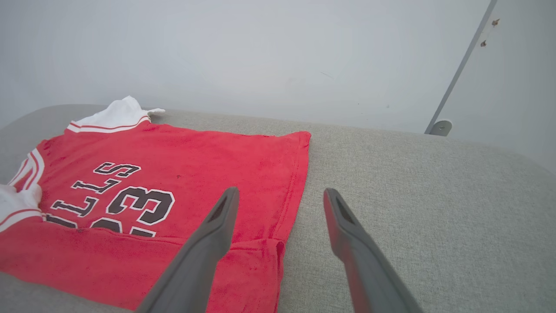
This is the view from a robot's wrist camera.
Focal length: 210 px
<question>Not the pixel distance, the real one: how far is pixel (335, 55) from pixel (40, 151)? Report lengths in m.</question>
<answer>Just about 0.556 meters.</answer>
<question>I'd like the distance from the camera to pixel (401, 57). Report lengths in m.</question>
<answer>Approximately 0.404 meters.</answer>
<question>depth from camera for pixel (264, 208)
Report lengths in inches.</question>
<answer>Pixel (264, 208) sits about 9.3 inches away.</answer>
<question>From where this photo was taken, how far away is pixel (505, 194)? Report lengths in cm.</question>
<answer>Depth: 25.0 centimeters.</answer>
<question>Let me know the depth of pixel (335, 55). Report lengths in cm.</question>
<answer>About 43.2 centimeters.</answer>
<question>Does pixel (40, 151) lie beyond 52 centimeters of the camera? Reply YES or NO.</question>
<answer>NO.</answer>
